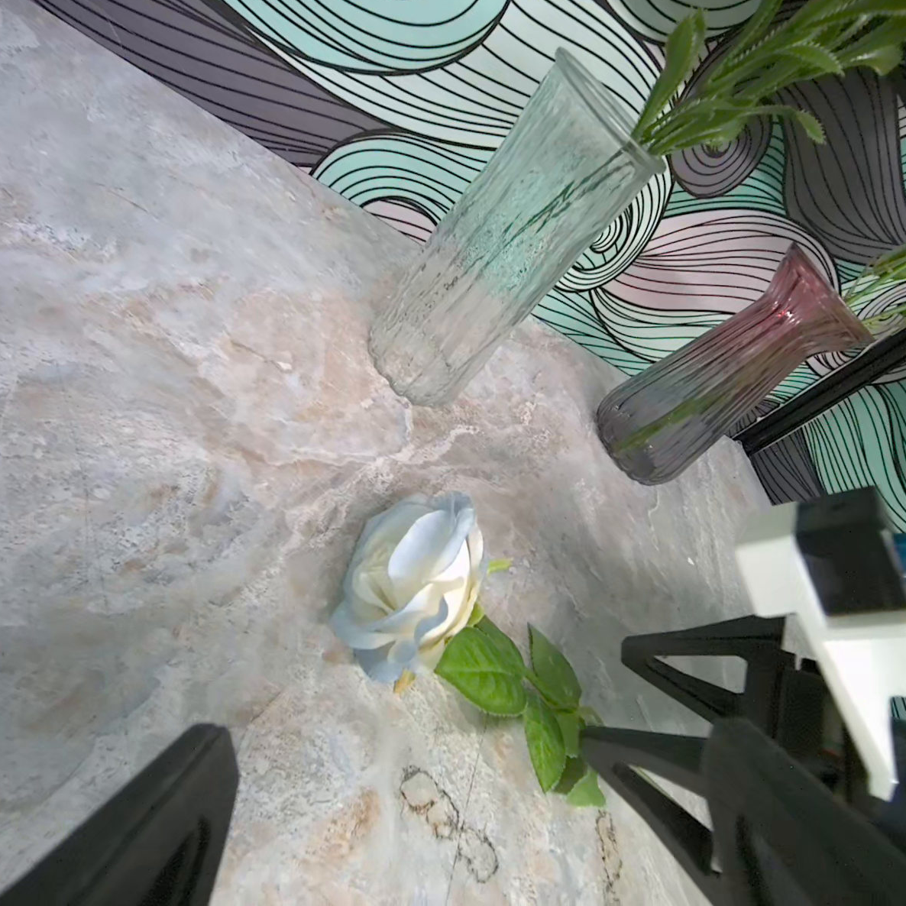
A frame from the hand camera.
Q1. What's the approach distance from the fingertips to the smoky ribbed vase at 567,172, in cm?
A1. About 23.4 cm along the axis.

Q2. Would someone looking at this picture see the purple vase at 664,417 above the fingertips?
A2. Yes.

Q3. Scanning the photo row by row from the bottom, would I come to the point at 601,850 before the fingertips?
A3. Yes.

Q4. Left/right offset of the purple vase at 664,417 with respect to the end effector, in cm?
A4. Best guess: 18.4 cm right.

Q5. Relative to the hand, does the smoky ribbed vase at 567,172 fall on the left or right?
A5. It's right for the smoky ribbed vase at 567,172.

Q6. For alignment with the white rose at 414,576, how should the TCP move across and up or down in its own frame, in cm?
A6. It's 2.4 cm left and 5.6 cm down in the gripper's frame.

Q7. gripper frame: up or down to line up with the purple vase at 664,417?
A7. It's down in the gripper's frame.

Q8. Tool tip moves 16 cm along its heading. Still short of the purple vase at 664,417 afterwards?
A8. yes

